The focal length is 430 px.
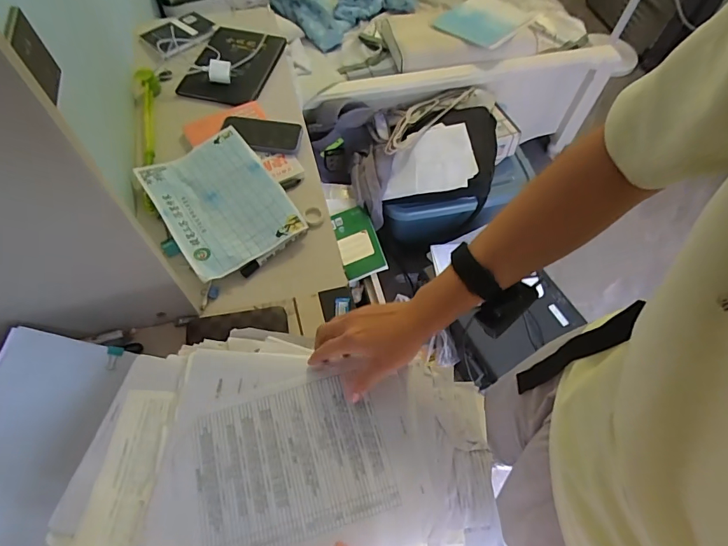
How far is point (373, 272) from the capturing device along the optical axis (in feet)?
4.15

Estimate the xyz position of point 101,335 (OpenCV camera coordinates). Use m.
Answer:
(-0.401, 0.096, 0.650)

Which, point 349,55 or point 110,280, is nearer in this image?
point 110,280

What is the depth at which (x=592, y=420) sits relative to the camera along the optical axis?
0.43m

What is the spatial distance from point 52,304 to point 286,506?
16.61 inches

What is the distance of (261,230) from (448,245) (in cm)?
73.4

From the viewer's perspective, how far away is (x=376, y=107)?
141.3 cm

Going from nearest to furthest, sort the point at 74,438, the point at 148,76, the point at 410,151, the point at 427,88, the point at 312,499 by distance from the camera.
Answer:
the point at 312,499 < the point at 74,438 < the point at 148,76 < the point at 410,151 < the point at 427,88

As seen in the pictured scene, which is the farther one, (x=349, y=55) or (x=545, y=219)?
(x=349, y=55)

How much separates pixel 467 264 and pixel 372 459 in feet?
0.80

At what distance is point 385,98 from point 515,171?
0.52m

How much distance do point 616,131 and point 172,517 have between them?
0.57 metres

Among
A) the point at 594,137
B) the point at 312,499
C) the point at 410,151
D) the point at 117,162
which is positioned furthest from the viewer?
the point at 410,151

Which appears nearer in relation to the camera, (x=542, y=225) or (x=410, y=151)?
(x=542, y=225)

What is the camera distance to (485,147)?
1.31 meters

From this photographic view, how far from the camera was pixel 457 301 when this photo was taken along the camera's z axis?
450 millimetres

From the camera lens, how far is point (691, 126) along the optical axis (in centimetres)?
29.5

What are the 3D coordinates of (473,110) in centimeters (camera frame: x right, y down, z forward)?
(34.6, -51.2, 134.1)

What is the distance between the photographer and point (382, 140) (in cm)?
134.0

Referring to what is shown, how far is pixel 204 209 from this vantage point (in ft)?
2.54

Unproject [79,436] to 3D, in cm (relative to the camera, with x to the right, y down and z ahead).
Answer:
(-37.8, 21.7, 56.7)

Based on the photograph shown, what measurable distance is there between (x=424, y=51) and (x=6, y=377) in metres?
1.39

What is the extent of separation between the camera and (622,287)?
147.7 centimetres
